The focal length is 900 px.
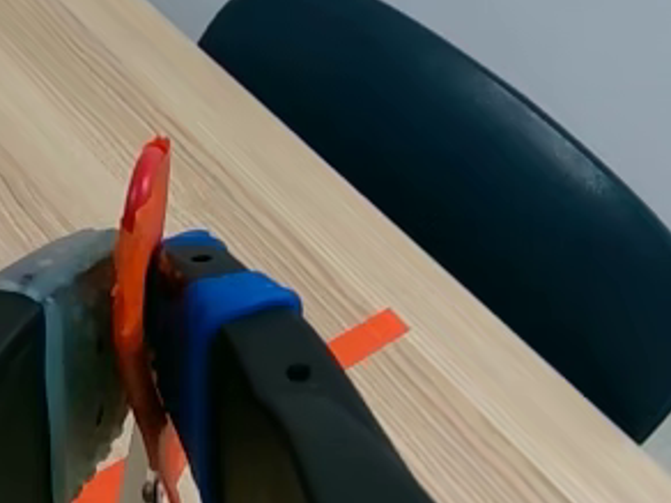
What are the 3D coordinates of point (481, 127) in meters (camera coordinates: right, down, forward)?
(0.101, -0.087, 0.646)

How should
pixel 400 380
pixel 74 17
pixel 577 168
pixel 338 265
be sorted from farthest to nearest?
pixel 74 17
pixel 577 168
pixel 338 265
pixel 400 380

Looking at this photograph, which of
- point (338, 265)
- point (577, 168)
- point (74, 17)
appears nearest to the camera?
point (338, 265)

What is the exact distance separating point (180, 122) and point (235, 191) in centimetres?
7.4

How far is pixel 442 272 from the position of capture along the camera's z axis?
610 millimetres

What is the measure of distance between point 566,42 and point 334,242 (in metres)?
0.634

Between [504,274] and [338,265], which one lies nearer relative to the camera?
[338,265]

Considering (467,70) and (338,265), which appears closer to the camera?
(338,265)

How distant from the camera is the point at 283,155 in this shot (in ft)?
2.100

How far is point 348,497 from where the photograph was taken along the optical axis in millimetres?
71

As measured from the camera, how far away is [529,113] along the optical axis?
2.115 ft

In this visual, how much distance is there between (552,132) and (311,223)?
0.591ft

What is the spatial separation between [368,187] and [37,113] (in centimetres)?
24.3

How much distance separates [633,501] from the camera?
52.9cm

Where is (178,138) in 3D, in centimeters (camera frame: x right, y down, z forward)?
(-10.9, -7.8, 61.4)

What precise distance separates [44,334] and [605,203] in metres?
0.556

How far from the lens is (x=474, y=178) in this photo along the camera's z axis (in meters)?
0.643

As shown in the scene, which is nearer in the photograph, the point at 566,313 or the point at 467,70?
the point at 566,313

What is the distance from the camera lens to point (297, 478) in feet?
0.244

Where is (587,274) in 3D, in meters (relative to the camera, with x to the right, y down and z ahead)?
(0.161, 0.015, 0.606)

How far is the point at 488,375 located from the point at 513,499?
8.3 centimetres

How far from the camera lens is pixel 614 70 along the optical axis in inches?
45.46

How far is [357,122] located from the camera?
26.49 inches
